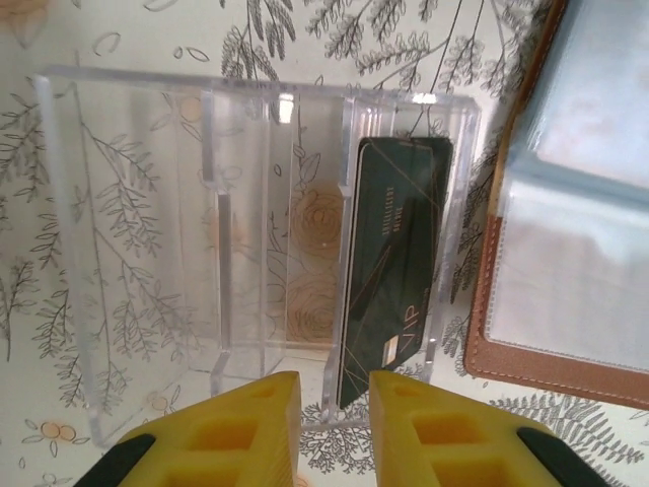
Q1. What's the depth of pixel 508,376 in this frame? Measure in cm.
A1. ~13.7 centimeters.

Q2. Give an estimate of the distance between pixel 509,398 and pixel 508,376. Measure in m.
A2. ~0.060 meters.

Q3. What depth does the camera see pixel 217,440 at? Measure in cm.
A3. ~7.1 centimeters.

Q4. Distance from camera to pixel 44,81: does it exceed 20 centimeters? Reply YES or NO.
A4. NO.

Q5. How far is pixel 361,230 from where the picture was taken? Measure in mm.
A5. ~112 millimeters.

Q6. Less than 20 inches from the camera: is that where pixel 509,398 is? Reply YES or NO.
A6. YES.

